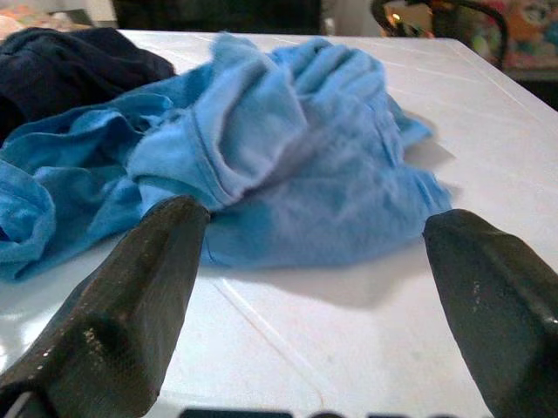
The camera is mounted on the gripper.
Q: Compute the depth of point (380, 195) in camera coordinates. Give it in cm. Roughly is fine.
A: That's 20 centimetres.
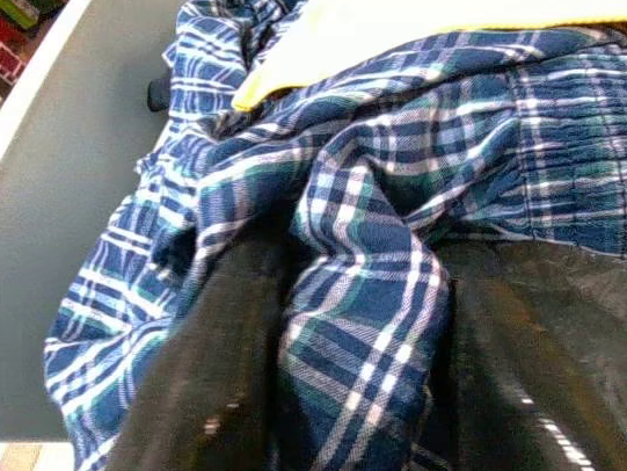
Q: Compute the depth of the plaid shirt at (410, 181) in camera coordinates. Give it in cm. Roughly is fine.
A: That's 11 centimetres.
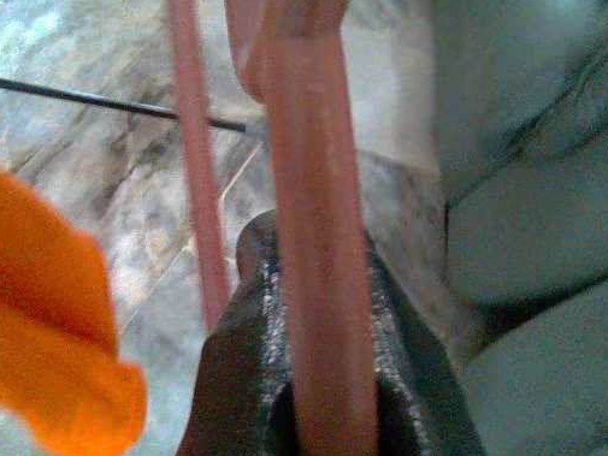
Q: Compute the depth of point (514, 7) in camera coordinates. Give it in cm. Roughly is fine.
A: That's 60 centimetres.
